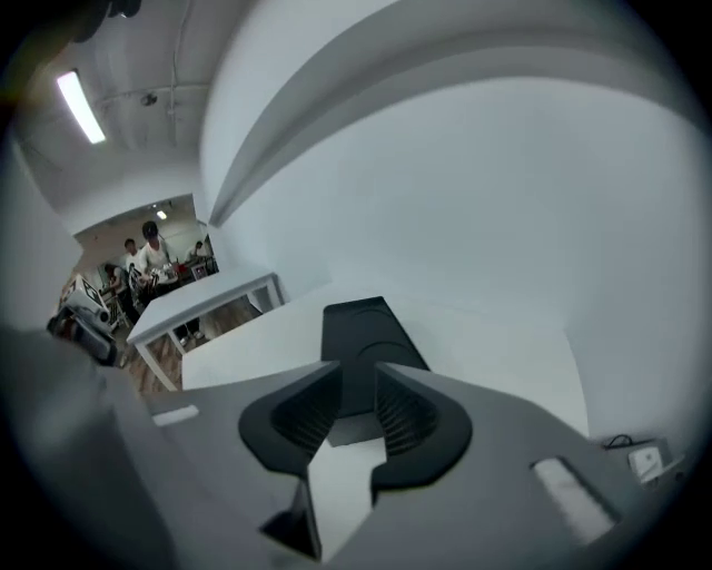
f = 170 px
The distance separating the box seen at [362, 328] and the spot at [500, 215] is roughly 346 mm.
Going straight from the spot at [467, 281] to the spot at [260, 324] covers 586 mm.
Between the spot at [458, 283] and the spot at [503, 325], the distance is 145 mm.
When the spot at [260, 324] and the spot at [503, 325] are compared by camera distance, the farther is the spot at [260, 324].
